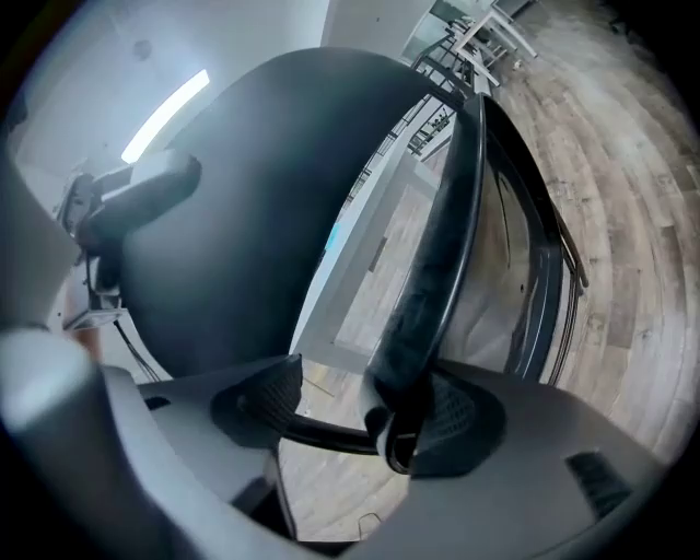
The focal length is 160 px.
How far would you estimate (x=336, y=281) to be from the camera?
28.7 cm

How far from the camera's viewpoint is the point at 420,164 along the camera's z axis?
0.383 m

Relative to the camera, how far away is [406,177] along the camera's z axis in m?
0.376

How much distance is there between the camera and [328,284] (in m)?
0.282

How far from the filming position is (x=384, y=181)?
0.989ft
